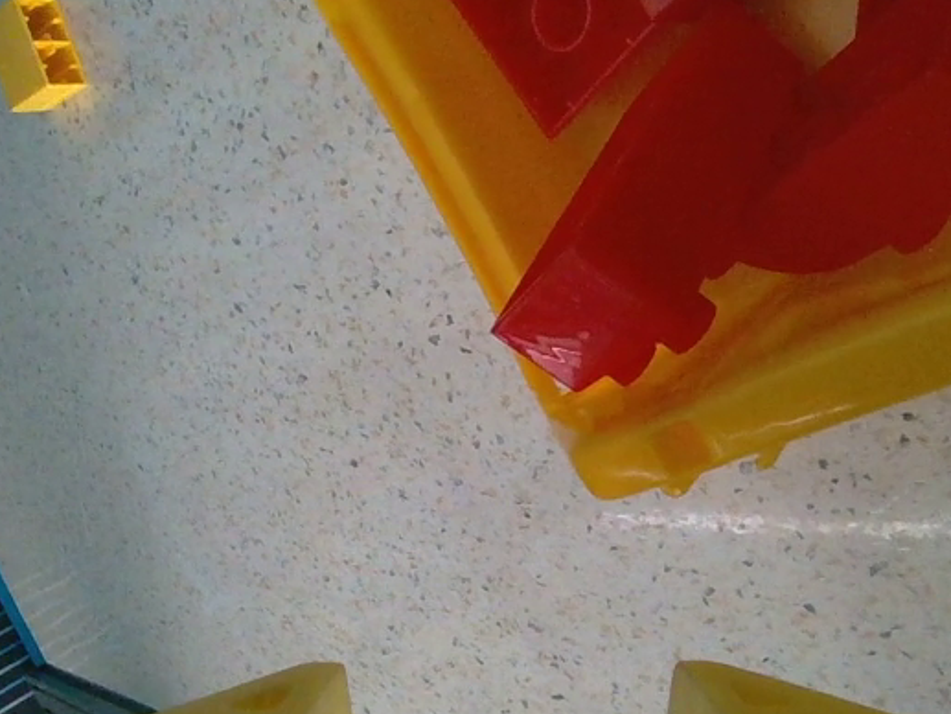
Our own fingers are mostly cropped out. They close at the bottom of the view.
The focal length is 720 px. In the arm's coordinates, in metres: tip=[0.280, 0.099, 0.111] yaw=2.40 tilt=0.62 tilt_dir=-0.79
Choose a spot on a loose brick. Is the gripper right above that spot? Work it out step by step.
Loose brick: pixel (35, 50)
Spot straight below the gripper: (758, 423)
Gap right in the image ≈ -0.271 m
Gap up in the image ≈ 0.091 m
Image right, in the arm's axes = (cos(yaw), sin(yaw)) = (cos(2.40), sin(2.40)) = (-0.737, 0.675)
Image up, in the arm's axes = (-sin(yaw), cos(yaw)) = (-0.675, -0.737)
Move = gap right × image right + gap up × image up = -0.271 × (-0.737, 0.675) + 0.091 × (-0.675, -0.737) = (0.138, -0.250) m
Target = tip + move = (0.280, 0.099) + (0.138, -0.250) = (0.418, -0.151) m
Length of the move = √(0.138² + (-0.250)²) = 0.286 m
Lined up (within 0.02 m)? 0.286 ≥ 0.02, so no
